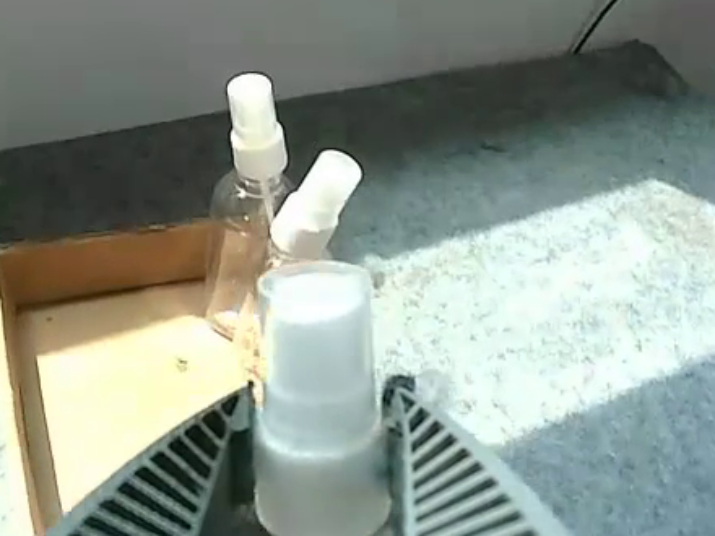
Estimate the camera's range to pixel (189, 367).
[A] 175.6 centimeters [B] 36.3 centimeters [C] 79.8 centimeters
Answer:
B
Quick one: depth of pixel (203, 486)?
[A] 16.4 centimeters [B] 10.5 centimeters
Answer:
B
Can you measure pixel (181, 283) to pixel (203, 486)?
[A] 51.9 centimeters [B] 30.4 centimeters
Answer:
B
